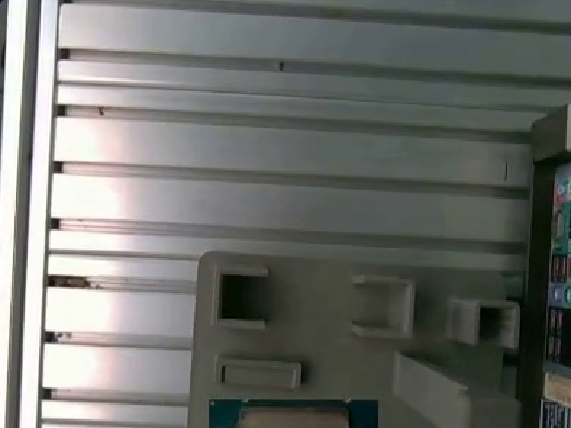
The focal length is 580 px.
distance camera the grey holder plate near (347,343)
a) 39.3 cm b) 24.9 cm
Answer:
a) 39.3 cm
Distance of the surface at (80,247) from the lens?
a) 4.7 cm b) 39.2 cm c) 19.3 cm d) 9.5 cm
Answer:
b) 39.2 cm
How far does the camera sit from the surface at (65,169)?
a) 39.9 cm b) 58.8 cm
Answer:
a) 39.9 cm
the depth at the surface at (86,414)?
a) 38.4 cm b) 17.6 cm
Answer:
a) 38.4 cm
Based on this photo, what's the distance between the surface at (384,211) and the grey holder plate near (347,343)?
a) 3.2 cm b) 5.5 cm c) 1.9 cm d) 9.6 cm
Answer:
d) 9.6 cm
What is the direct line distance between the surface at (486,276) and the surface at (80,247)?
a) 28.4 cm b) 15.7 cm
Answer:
a) 28.4 cm
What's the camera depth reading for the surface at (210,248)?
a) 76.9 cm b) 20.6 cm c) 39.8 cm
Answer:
c) 39.8 cm
